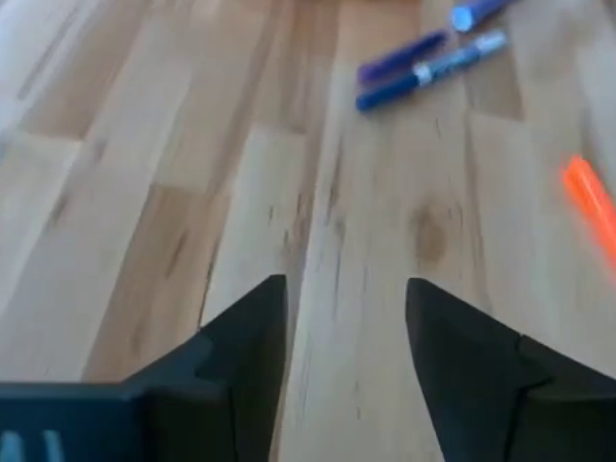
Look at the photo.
Sweeping your gaze down the frame from its upper edge, which would you notice first, the purple marker seen at (471, 12) or the orange marker seen at (583, 184)?
=> the purple marker
Moving the orange marker seen at (583, 184) away from the photo's centre by pushing: which side is the pusher on, right or left?
=> left
To push the orange marker seen at (583, 184) off the farther of the photo's left and right edges, which side of it do I poke, right or left?
=> right
If a horizontal line swept up the image from its bottom edge, which would it touch first, the orange marker seen at (583, 184) or the purple marker seen at (471, 12)?
=> the orange marker
Sliding the purple marker seen at (471, 12) straight sideways out of the frame, which way is the longer trip, right or left?
=> left
In an unaltered print of this photo, which half, right or left, should you tell a friend to check for the purple marker seen at (471, 12)?
=> right
